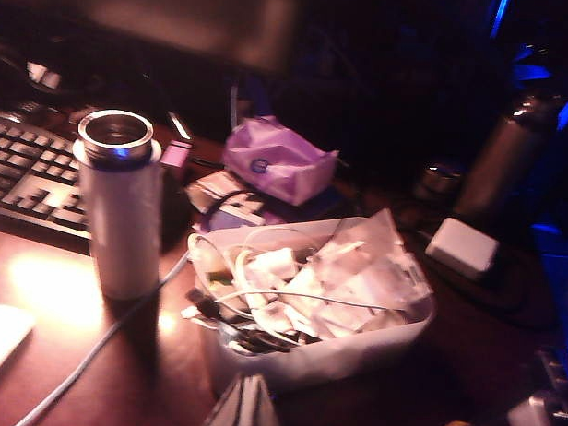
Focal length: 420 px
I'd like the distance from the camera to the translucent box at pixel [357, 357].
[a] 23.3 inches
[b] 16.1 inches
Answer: [b]
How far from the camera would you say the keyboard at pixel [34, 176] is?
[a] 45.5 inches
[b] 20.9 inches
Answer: [b]
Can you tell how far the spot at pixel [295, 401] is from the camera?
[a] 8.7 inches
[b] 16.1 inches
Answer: [b]
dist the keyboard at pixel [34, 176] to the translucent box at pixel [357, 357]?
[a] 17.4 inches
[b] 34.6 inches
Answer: [a]
